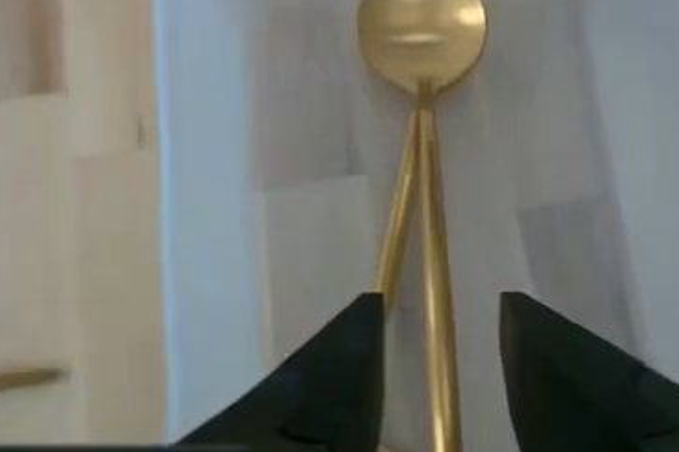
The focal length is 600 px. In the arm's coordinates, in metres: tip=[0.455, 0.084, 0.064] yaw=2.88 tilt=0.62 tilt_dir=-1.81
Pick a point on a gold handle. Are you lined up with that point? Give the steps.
Gold handle: at (436, 250)
Where the gripper would land if lowered vertically: (433, 346)
Gap right in the image: about 0.002 m
Gap up in the image: about 0.027 m
Image right, in the arm's axes = (cos(yaw), sin(yaw)) = (cos(2.88), sin(2.88)) = (-0.966, 0.259)
Image up, in the arm's axes = (-sin(yaw), cos(yaw)) = (-0.259, -0.966)
Move = gap right * image right + gap up * image up = 0.002 * (-0.966, 0.259) + 0.027 * (-0.259, -0.966) = (-0.009, -0.026) m
New position = tip + move = (0.455, 0.084) + (-0.009, -0.026) = (0.446, 0.058) m
Distance to move = sqrt((-0.009)^2 + (-0.026)^2) = 0.028 m
Lined up (within 0.02 m)? 0.028 >= 0.02, so no
